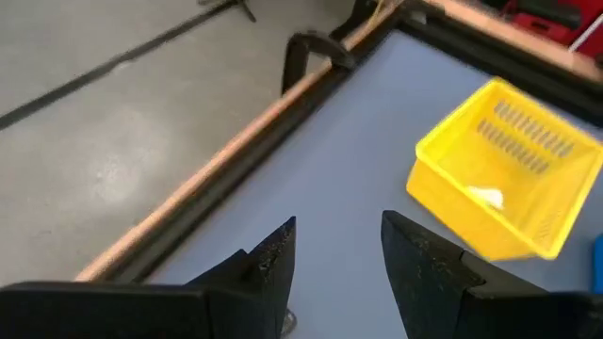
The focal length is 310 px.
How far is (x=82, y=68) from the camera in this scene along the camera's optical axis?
144.5 centimetres

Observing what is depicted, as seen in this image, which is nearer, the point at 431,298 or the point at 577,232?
the point at 431,298

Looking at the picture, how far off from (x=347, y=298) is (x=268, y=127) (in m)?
0.158

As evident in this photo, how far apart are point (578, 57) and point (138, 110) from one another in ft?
4.790

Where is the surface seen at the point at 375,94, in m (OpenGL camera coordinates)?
(0.081, 0.088, -0.346)

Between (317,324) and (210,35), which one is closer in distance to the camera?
(317,324)

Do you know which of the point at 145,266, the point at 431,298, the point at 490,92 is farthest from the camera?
the point at 490,92

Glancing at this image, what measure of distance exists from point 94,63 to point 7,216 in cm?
81.4

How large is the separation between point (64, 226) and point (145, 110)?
0.574 metres

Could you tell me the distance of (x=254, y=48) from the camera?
66.99 inches

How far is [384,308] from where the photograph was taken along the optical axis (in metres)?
0.217

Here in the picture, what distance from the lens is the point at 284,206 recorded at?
0.251 metres

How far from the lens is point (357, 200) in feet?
0.867

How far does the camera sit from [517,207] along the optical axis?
0.283 meters

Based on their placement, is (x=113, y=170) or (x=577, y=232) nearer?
(x=577, y=232)

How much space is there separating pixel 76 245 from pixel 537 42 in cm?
131.9

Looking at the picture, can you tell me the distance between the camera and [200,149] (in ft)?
4.217

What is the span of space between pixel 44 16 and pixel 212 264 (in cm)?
211.7

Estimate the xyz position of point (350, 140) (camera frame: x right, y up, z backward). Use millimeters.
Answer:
(46, 31, -301)

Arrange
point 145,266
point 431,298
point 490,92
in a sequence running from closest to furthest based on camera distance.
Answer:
point 431,298 → point 145,266 → point 490,92

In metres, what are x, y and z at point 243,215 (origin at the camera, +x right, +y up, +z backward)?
(-0.048, -0.034, -0.241)

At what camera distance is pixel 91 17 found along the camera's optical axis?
1.665 metres

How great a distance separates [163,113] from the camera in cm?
136.2
